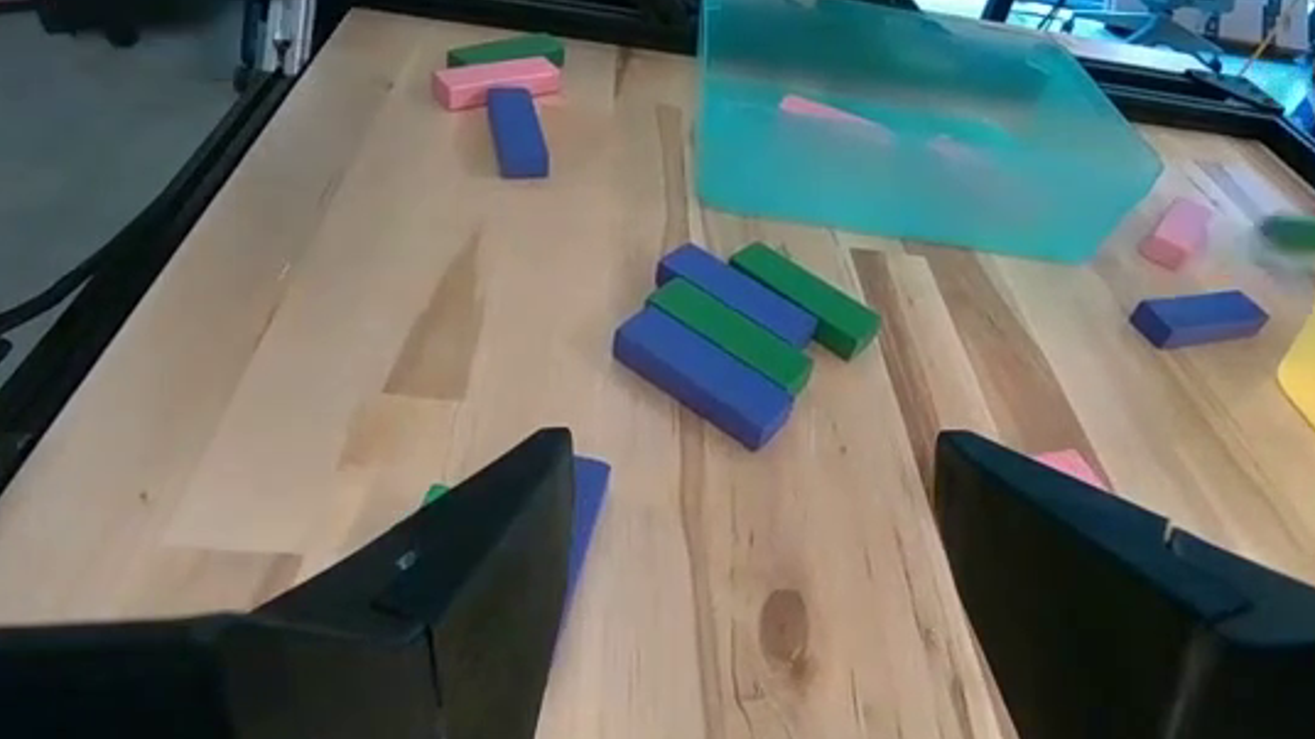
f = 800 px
### If the pink block seen at column 464, row 82 were pushed straight away from the blue block seen at column 715, row 384, which way would it move from the camera's view, right or left?
Left

### Would pushing the green block seen at column 845, row 320 toward the pink block seen at column 464, row 82 send it rightward in this image?
No

### Sorting by position in the frame with the highest in the image listed first, which of the pink block seen at column 464, row 82 or the green block seen at column 845, row 320 comes first?
The pink block

### Cropping away the upper part of the picture bit by bit, which of the pink block seen at column 464, row 82 or the green block seen at column 845, row 320 is the last to remain?
The green block

